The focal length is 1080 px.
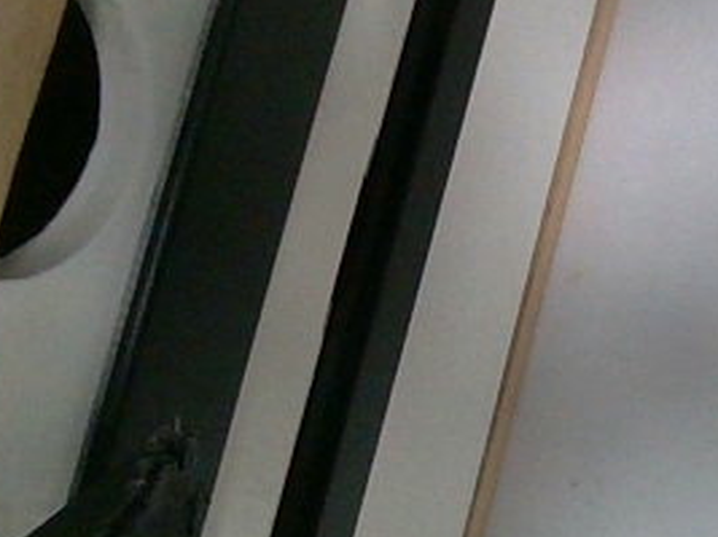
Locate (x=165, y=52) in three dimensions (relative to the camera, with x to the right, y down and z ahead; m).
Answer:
(-0.026, -0.030, 0.151)

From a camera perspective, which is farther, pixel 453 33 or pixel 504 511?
pixel 504 511

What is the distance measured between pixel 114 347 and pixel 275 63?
48 mm

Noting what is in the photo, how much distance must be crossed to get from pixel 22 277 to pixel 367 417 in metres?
0.052

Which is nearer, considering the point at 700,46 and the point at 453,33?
the point at 453,33

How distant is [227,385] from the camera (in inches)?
6.90

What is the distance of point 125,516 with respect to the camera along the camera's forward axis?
92 mm

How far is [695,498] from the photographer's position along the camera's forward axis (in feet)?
0.933

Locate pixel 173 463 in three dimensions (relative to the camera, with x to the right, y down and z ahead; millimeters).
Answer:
(-16, 17, 100)

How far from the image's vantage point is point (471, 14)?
156 millimetres

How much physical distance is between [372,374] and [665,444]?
157 millimetres

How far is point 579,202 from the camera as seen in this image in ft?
1.023

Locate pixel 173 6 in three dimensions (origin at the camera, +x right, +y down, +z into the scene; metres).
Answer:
(-0.025, -0.036, 0.151)

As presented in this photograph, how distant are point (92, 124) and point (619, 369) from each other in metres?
0.191

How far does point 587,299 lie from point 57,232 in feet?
0.628

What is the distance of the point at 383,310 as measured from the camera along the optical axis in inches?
6.23

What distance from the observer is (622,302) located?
0.988ft

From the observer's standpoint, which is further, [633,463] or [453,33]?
[633,463]

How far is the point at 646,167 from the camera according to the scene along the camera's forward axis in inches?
11.94

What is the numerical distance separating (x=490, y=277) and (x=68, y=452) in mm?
141

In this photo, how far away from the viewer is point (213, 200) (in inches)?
6.37
